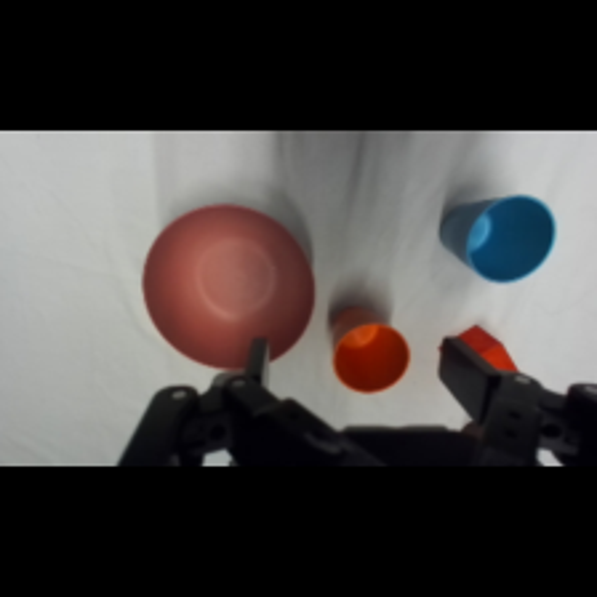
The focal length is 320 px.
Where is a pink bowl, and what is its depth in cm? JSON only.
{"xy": [230, 283], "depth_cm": 38.0}
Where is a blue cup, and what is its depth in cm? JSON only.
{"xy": [499, 238], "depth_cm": 35.1}
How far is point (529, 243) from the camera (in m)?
0.315
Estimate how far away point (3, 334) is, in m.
0.400
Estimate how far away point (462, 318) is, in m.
0.401
